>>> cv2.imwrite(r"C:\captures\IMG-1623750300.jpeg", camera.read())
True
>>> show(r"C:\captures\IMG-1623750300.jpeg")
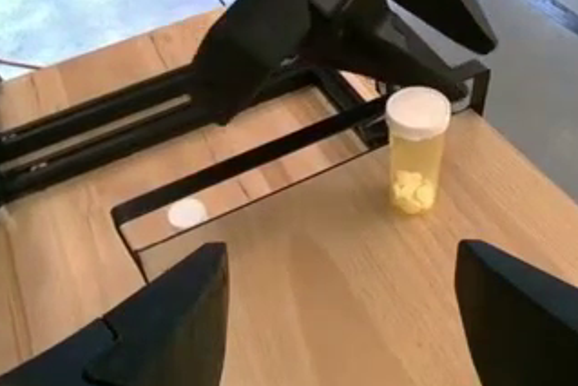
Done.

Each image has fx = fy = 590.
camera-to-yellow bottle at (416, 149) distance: 24.5 centimeters
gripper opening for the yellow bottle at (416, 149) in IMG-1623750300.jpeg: 2.2 centimeters
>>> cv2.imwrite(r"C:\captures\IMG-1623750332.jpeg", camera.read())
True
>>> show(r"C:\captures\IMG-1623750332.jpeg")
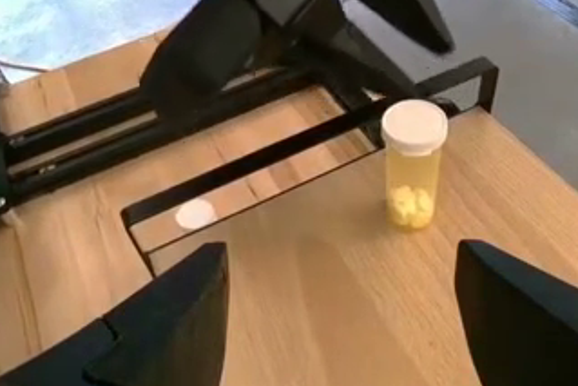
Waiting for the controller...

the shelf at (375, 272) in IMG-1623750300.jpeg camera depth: 26.4 centimeters
